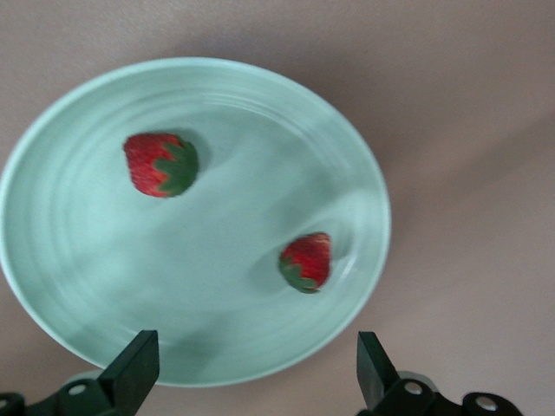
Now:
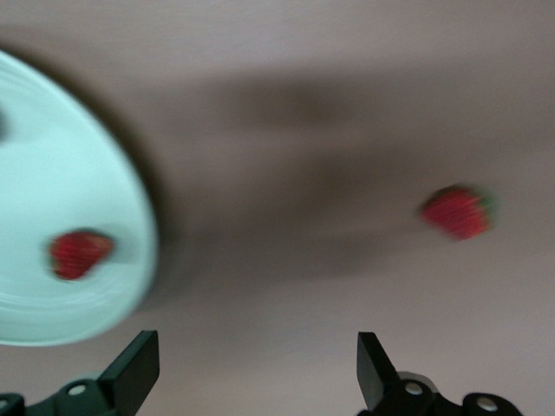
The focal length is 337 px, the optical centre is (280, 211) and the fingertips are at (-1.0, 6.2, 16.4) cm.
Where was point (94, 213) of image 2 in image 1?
[301, 219]
